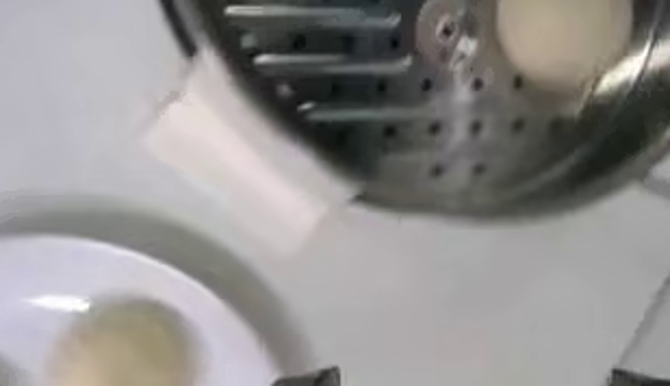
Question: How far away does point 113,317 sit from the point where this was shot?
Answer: 46.7 cm

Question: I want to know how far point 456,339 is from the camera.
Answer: 52.6 cm

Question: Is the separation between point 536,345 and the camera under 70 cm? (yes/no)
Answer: yes

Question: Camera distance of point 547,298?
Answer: 54.7 cm

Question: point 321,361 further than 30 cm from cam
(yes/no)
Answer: yes

